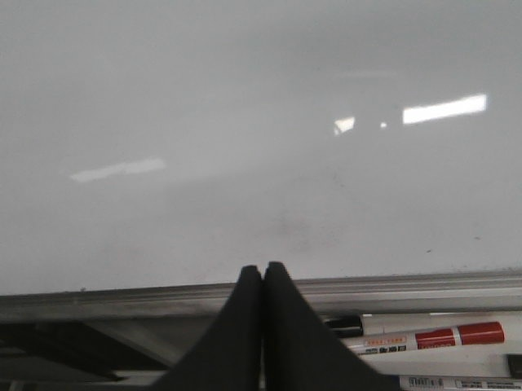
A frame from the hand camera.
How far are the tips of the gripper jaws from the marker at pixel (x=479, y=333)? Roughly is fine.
13 centimetres
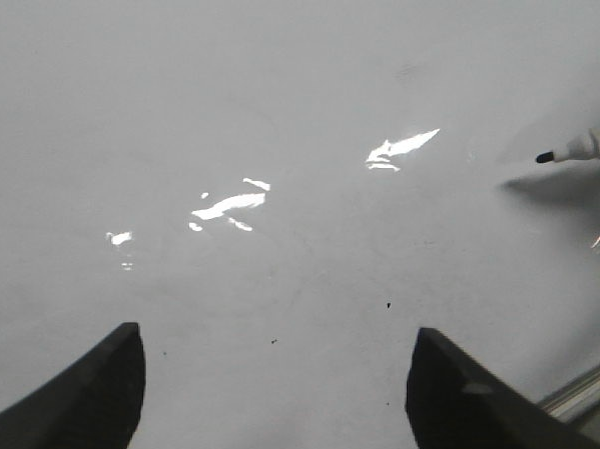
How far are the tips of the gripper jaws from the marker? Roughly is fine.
21 centimetres
